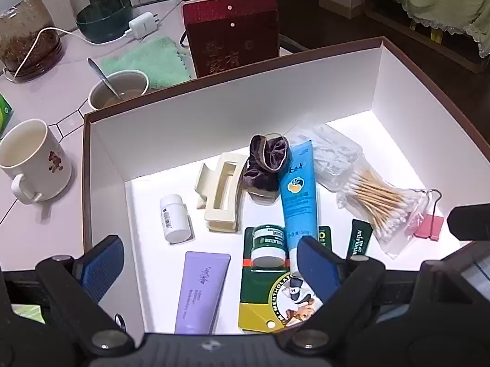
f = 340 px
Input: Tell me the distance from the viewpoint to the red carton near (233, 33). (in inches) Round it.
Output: Maybe 15 inches.
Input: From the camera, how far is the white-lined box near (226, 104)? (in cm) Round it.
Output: Its depth is about 36 centimetres.
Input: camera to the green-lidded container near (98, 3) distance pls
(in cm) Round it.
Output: Close to 63 centimetres.
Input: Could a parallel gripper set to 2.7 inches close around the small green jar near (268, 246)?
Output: yes
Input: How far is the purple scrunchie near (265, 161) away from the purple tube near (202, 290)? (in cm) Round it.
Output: Approximately 14 centimetres.
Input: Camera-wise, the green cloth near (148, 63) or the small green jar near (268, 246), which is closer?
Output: Pretty sure it's the small green jar.
